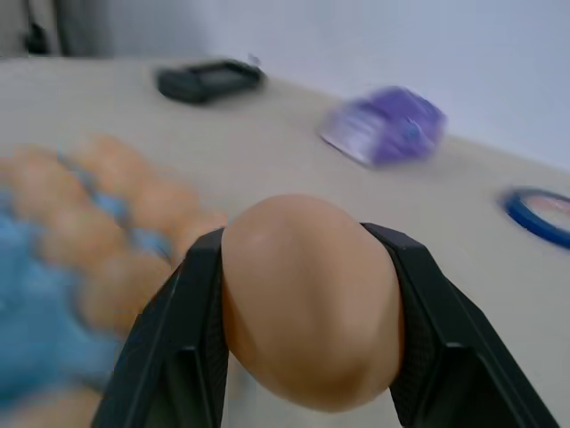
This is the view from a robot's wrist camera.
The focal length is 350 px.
When pixel (335,391) and pixel (30,231) are compared by distance to the camera, the closer is pixel (335,391).
Relative to the camera, pixel (280,329) sits at a depth of 65 millimeters.
Along the depth axis, pixel (396,163) lies beyond pixel (453,293) by 359 millimeters.
